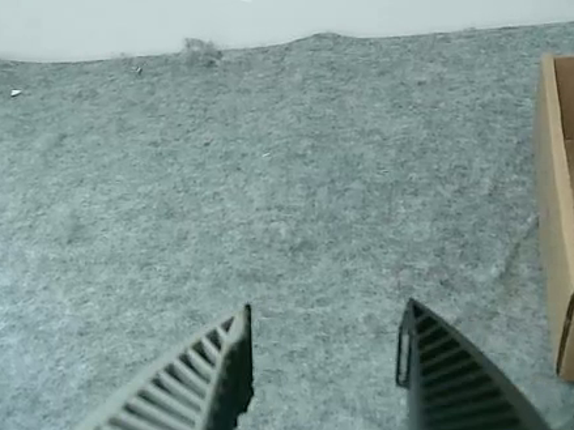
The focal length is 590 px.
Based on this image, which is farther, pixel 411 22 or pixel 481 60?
pixel 411 22

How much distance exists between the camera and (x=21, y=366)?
27.3cm

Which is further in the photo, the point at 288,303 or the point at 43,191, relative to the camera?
the point at 43,191

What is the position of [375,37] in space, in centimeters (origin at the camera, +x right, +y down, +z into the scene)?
(6.7, -13.4, 44.4)

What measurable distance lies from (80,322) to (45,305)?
0.026 metres

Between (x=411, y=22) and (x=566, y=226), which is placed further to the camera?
(x=411, y=22)

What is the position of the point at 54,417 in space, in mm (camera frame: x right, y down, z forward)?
(-96, 84, 249)

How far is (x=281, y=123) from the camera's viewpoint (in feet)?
1.244

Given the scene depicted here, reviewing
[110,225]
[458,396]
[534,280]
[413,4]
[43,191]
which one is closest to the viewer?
[458,396]

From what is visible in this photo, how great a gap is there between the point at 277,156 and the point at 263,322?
12.3 cm

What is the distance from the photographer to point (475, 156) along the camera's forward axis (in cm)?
32.0

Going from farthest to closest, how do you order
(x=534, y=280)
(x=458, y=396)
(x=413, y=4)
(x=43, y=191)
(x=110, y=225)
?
1. (x=413, y=4)
2. (x=43, y=191)
3. (x=110, y=225)
4. (x=534, y=280)
5. (x=458, y=396)

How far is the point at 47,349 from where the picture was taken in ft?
0.911

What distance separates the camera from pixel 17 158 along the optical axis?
1.344ft

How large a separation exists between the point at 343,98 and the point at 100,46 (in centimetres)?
23.2

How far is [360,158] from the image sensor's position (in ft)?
1.110

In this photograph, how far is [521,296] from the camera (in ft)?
0.808

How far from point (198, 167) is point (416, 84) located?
0.153 meters

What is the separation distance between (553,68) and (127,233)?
0.236 meters

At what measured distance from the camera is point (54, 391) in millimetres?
259

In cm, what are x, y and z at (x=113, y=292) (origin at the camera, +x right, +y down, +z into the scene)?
(-8.6, 3.8, 29.7)

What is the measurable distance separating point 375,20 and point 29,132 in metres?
0.266

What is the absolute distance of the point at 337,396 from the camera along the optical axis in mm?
229
